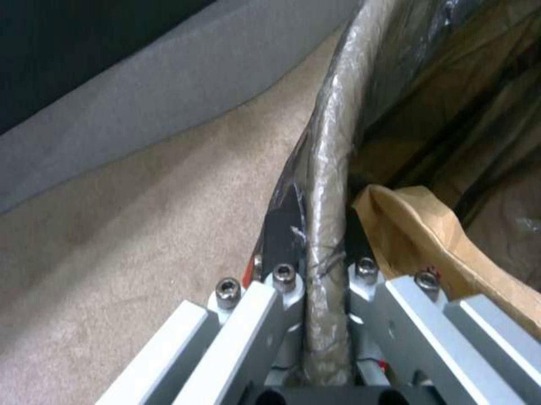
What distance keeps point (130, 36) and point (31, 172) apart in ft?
0.97

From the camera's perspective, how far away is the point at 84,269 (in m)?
0.49

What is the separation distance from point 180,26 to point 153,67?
0.07 meters

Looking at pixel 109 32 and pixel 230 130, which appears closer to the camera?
pixel 109 32

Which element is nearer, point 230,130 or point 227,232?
point 227,232

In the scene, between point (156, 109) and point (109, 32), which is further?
point (156, 109)

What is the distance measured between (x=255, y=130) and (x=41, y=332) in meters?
0.47

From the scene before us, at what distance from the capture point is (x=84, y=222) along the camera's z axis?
525 millimetres

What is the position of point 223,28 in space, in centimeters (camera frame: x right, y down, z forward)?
(-8.3, -23.3, 48.5)

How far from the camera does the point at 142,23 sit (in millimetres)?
417

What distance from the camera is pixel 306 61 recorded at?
2.140 ft

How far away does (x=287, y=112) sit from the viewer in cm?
59.8

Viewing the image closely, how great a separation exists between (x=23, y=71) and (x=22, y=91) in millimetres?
25

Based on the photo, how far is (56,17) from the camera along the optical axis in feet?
1.14

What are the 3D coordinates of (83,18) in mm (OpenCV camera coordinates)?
(-253, -188, 366)

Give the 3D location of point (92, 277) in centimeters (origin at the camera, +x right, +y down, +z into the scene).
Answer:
(-31.5, 9.9, 48.0)

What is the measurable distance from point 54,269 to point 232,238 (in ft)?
1.07

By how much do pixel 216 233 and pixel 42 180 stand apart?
1.182 feet

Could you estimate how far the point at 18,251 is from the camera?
1.673ft

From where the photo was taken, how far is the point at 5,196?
522mm

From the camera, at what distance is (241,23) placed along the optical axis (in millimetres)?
498
